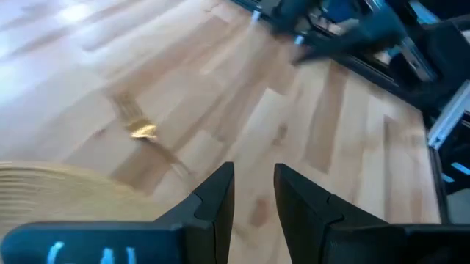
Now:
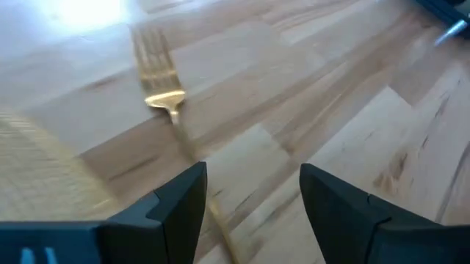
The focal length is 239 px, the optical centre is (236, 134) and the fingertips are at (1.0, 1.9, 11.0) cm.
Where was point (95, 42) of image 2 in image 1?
[81, 107]
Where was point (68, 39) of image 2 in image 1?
[63, 109]
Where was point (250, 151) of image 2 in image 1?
[202, 146]
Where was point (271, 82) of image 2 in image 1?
[201, 103]
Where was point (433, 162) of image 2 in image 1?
[299, 123]
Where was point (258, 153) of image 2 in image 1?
[207, 146]
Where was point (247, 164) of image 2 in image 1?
[202, 154]
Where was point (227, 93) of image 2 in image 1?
[178, 117]
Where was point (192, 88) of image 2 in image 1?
[156, 120]
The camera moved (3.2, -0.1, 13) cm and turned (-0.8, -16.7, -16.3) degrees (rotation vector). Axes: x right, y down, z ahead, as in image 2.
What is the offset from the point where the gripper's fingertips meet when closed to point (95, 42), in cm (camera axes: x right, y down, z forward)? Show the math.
Same point in image 1: (81, 107)
Lens distortion: small
Without the rotation = (81, 107) rotated by (0.8, 16.7, 16.3) degrees = (177, 79)
Parallax in x = 177 - 95 = 82 px
Pixels from centre = 177 - 236 = -59 px
Depth = (focal length * move right - pixels from centre * move ahead) / parallax = (239 * 3.2 - (-59) * 13) / 82 = (764.8 - (-767)) / 82 = 1531.8 / 82 = 18.7 cm
Right of the camera ≈ -11.2 cm
Down from the camera ≈ -7.3 cm
Offset = (right, down, depth) - fingertips = (-11.2, -7.3, 18.7) - (1.0, 1.9, 11.0) = (-12.2, -9.2, 7.7) cm
Would closing now pinch that exact spot? no
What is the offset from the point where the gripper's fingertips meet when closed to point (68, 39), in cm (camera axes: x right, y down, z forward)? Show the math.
Same point in image 1: (63, 109)
Lens distortion: small
Without the rotation = (63, 109) rotated by (0.8, 16.7, 16.3) degrees = (164, 77)
Parallax in x = 164 - 68 = 96 px
Pixels from centre = 164 - 236 = -72 px
Depth = (focal length * move right - pixels from centre * move ahead) / parallax = (239 * 3.2 - (-72) * 13) / 96 = (764.8 - (-936)) / 96 = 1700.8 / 96 = 17.7 cm
Right of the camera ≈ -12.6 cm
Down from the camera ≈ -7.2 cm
Offset = (right, down, depth) - fingertips = (-12.6, -7.2, 17.7) - (1.0, 1.9, 11.0) = (-13.6, -9.1, 6.7) cm
Would closing now pinch that exact spot? no
